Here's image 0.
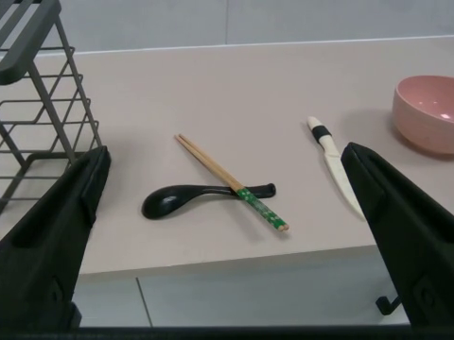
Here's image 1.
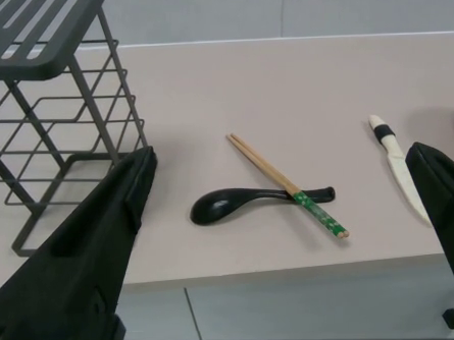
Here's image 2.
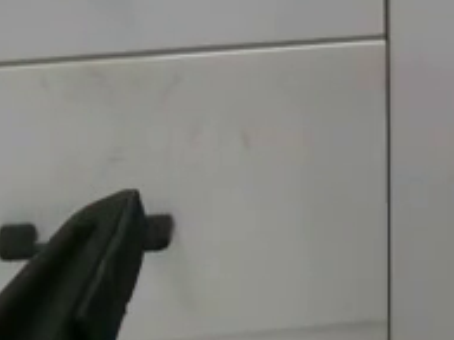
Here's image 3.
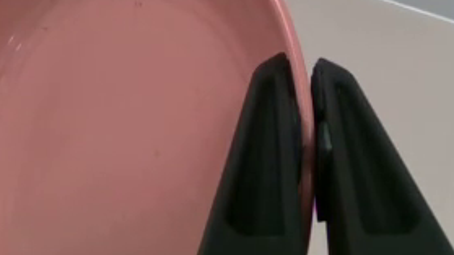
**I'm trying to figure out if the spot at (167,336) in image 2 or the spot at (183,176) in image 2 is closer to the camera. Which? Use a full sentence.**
Depth-wise, of the spot at (167,336) in image 2 and the spot at (183,176) in image 2, the nearer is the spot at (183,176) in image 2.

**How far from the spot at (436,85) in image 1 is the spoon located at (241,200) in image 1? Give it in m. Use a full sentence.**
In the real scene, the spoon located at (241,200) in image 1 and the spot at (436,85) in image 1 are separated by 0.46 m, point to point.

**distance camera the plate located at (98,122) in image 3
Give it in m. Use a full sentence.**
From where the picture was taken, the plate located at (98,122) in image 3 is about 0.17 m away.

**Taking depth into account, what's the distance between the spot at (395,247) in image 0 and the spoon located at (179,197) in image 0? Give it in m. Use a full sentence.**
In the real scene, the spot at (395,247) in image 0 and the spoon located at (179,197) in image 0 are separated by 0.28 m, point to point.

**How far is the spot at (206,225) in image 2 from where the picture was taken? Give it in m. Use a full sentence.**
The spot at (206,225) in image 2 has a depth from the camera of 0.50 m.

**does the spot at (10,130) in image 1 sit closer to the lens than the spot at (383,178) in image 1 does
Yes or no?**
No

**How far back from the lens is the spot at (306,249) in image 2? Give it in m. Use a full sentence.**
The camera sees the spot at (306,249) in image 2 at a depth of 0.50 m.

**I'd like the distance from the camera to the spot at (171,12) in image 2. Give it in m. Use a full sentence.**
The spot at (171,12) in image 2 lies at roughly 0.42 m from the camera.

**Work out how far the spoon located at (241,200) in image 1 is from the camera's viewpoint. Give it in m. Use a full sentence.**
The distance from the camera to the spoon located at (241,200) in image 1 is 0.36 m.

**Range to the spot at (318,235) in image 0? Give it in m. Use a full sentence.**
The estimated depth of the spot at (318,235) in image 0 from the camera is 0.35 m.

